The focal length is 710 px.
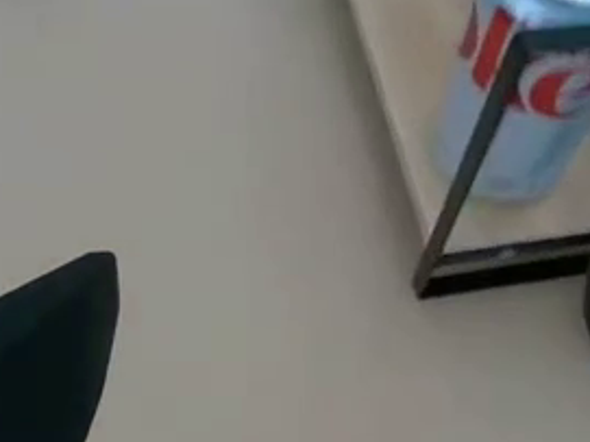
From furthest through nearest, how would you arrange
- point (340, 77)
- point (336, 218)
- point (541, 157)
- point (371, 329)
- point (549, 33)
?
point (340, 77), point (336, 218), point (371, 329), point (541, 157), point (549, 33)

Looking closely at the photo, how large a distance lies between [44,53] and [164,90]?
0.082 metres

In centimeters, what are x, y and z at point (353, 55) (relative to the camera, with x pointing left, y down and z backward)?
(-3.7, -10.4, -43.6)

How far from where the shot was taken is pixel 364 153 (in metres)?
0.395

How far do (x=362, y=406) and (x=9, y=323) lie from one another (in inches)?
10.01

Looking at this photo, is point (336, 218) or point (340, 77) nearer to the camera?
point (336, 218)

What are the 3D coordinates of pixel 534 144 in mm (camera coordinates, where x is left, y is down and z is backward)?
(-100, -32, -294)

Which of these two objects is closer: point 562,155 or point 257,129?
point 562,155

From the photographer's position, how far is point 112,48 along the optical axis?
0.431m

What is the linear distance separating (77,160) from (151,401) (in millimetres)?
145

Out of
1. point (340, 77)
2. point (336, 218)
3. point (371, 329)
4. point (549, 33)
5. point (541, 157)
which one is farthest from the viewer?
point (340, 77)

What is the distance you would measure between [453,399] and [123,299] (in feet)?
0.522

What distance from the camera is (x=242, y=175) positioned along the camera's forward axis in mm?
384

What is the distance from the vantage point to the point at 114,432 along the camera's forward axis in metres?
0.306

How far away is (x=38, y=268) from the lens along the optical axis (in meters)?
0.350

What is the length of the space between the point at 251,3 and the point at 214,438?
0.921ft

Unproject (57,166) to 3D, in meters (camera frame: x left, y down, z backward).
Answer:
(0.130, -0.030, -0.383)

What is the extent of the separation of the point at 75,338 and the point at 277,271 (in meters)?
0.262

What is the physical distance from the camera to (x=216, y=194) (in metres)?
0.376

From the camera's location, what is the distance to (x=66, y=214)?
1.202 feet

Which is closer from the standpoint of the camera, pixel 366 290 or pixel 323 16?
pixel 366 290

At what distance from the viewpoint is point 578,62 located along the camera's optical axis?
250mm

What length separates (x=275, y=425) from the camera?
310mm
